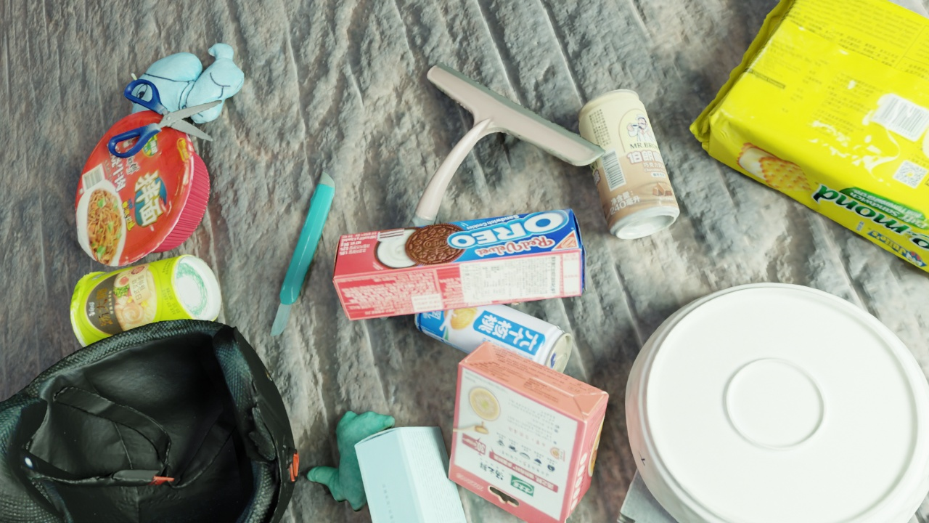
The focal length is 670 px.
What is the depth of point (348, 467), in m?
0.62
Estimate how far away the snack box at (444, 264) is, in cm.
56.9
